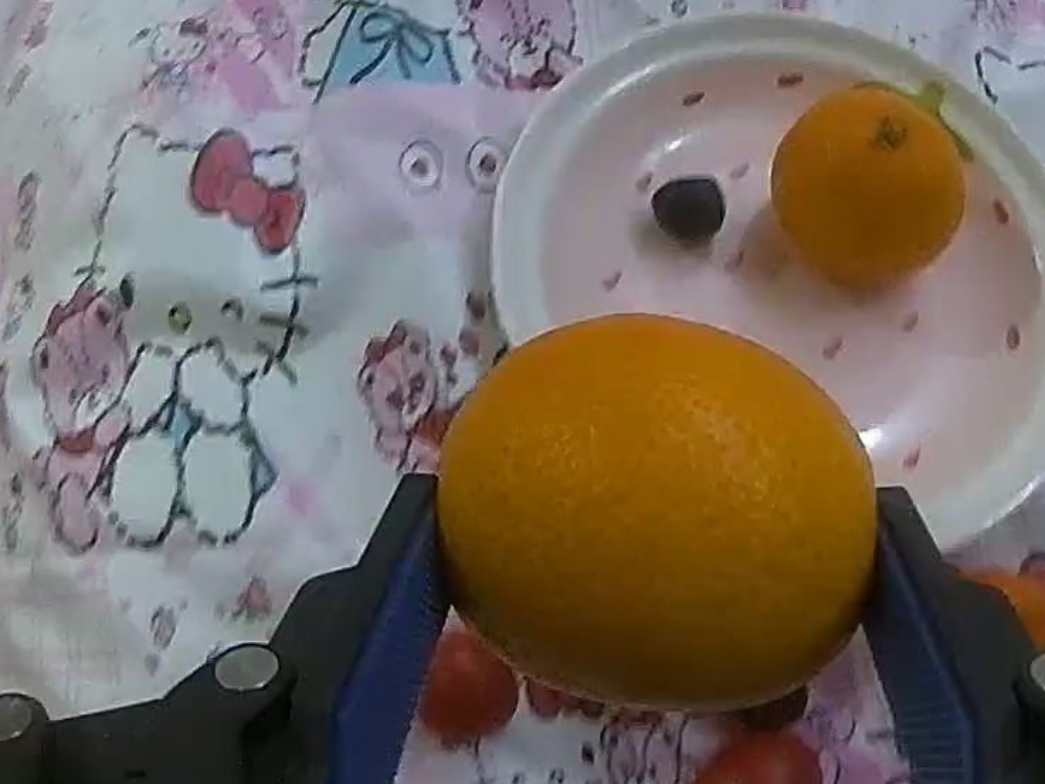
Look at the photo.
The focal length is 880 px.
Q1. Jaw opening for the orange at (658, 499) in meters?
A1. about 0.054 metres

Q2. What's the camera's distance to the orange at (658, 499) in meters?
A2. about 0.094 metres

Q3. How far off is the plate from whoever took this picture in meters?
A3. about 0.277 metres

